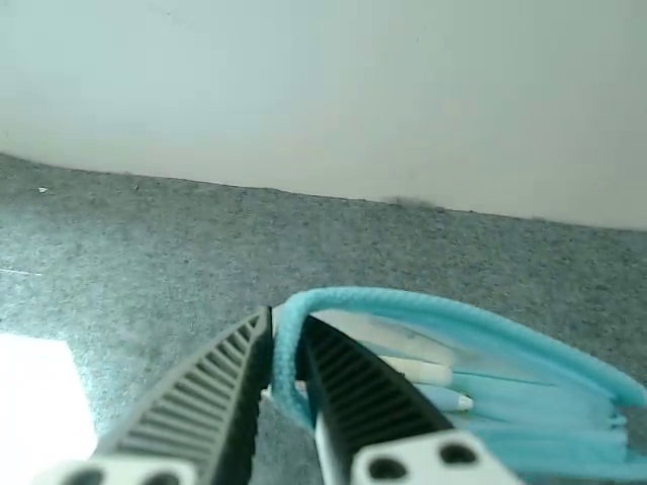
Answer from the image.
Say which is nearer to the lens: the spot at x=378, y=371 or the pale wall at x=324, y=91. the spot at x=378, y=371
